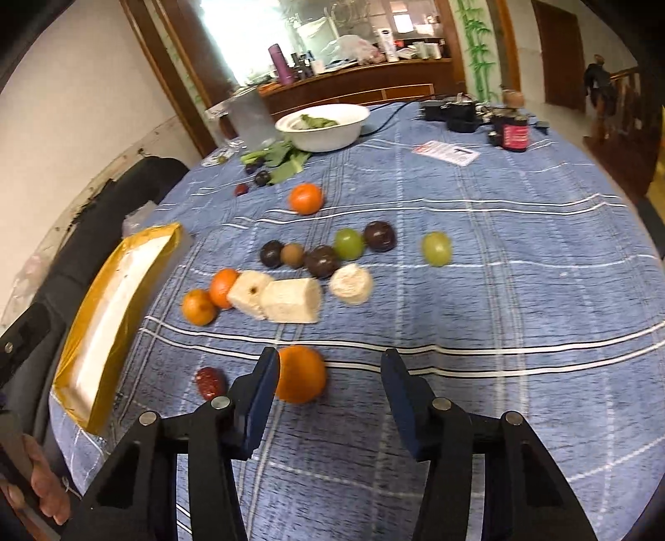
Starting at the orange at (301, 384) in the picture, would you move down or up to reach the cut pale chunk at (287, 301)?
Up.
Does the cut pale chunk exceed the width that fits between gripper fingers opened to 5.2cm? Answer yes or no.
No.
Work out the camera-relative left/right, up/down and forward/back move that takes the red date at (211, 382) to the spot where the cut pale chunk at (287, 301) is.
Right 5.7cm, up 5.9cm, forward 0.7cm.
